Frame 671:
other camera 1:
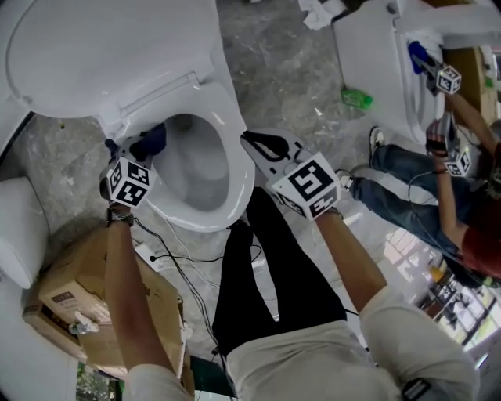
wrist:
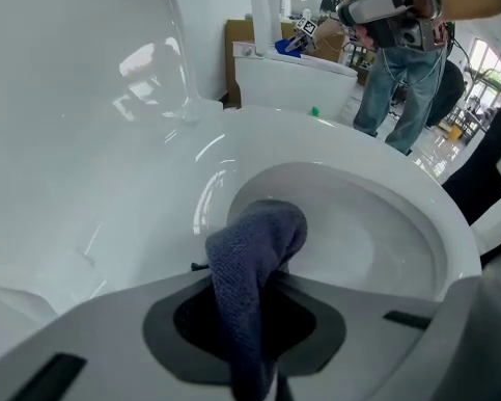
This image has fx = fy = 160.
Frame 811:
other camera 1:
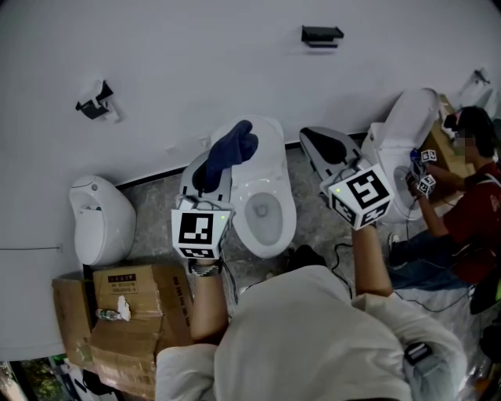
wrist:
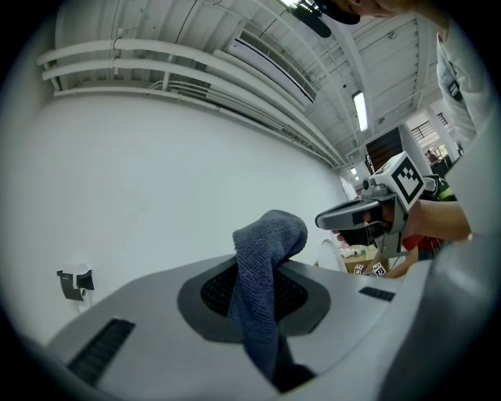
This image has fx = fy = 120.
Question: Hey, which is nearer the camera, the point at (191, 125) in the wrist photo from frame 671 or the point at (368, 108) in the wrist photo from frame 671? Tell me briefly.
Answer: The point at (191, 125) in the wrist photo from frame 671 sits closer.

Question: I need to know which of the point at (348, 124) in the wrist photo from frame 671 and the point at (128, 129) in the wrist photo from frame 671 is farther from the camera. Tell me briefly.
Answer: That's the point at (348, 124) in the wrist photo from frame 671.

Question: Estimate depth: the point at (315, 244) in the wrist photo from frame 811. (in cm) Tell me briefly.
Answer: Estimated at 135.7 cm.

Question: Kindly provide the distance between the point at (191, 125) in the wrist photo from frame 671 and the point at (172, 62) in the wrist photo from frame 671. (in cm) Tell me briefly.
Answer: About 9.2 cm apart.

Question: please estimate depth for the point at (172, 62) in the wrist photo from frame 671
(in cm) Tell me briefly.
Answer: The point at (172, 62) in the wrist photo from frame 671 sits about 14.9 cm away.

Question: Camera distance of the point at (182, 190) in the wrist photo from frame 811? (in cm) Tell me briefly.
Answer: Around 69.1 cm.

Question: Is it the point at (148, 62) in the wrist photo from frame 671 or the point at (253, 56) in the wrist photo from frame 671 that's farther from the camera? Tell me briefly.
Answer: The point at (253, 56) in the wrist photo from frame 671 is deeper.

